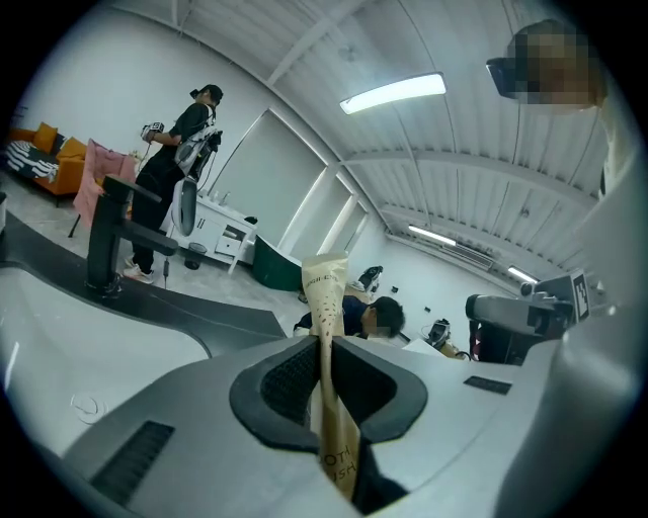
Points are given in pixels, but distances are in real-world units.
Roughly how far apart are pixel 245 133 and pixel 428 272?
17.682ft

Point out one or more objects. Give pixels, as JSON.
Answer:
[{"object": "packet", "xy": [326, 294]}, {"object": "basin", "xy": [61, 364]}, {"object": "black faucet", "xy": [105, 243]}]

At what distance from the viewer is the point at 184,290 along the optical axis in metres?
1.181

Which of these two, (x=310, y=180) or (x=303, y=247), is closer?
(x=310, y=180)

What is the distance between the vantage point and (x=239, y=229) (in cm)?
189.6

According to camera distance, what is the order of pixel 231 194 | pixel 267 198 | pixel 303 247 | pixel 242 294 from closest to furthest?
pixel 242 294 < pixel 231 194 < pixel 267 198 < pixel 303 247

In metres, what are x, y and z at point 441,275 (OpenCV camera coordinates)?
(3.332, 0.472, 3.730)

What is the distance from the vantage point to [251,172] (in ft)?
7.293

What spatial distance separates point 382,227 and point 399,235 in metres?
0.771

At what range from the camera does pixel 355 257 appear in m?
4.503

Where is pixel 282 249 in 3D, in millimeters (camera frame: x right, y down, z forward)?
(-871, -204, 3079)

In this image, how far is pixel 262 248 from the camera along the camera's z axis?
2.184 meters

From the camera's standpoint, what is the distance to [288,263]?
7.782 feet

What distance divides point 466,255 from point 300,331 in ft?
13.301

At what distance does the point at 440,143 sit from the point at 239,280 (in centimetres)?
336.7

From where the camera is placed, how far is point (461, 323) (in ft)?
10.075

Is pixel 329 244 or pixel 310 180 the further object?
pixel 329 244

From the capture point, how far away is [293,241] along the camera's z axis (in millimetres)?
3104
